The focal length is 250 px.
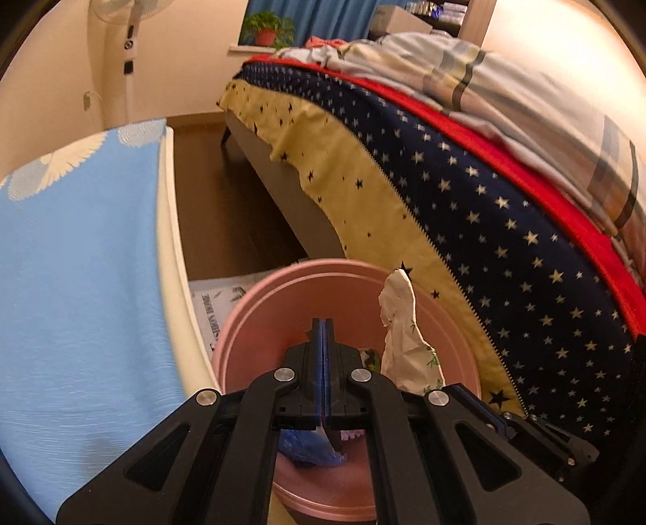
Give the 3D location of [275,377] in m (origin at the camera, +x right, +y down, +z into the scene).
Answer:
(-0.016, 0.038, 0.077)

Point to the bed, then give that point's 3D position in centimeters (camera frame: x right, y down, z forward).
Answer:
(504, 210), at (15.5, -4.6, 16.9)

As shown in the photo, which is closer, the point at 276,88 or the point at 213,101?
the point at 276,88

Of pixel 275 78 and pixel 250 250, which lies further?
pixel 250 250

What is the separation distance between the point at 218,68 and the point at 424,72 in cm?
127.6

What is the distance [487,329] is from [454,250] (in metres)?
0.088

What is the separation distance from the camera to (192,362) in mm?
121

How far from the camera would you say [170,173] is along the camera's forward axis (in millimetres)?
253

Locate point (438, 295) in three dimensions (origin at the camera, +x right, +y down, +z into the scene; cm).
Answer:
(12.7, 3.5, 25.5)

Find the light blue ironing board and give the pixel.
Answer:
(72, 282)

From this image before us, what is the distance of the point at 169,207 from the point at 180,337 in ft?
0.477

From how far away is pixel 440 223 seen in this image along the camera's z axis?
22.6 cm

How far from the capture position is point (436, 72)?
0.277 metres

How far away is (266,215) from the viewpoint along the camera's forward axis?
789mm

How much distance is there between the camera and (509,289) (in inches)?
7.09

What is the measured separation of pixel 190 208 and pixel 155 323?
72.8cm

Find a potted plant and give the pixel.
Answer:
(266, 30)

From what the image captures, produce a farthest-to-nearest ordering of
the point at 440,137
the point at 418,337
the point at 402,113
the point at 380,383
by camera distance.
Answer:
the point at 402,113, the point at 440,137, the point at 418,337, the point at 380,383

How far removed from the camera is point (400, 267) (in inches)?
11.26

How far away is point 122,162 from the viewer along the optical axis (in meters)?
0.235
